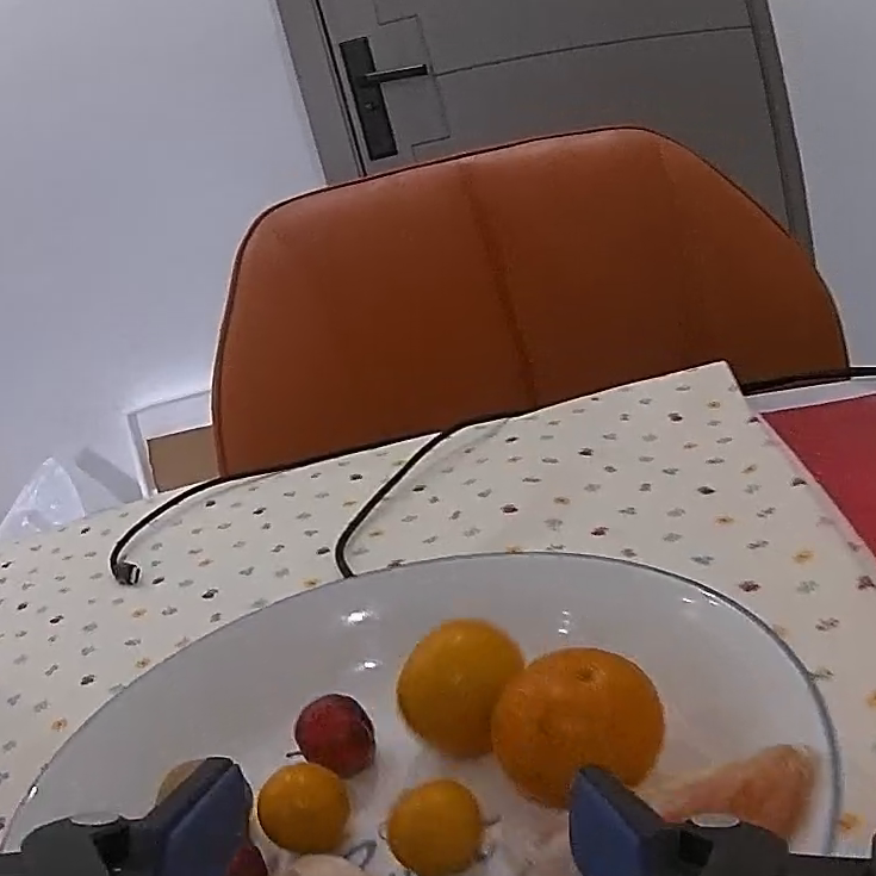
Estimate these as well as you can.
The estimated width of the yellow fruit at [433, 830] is 0.024 meters.
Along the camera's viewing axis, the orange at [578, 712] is 0.209 meters out.
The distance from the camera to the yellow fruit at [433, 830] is 0.208 meters.
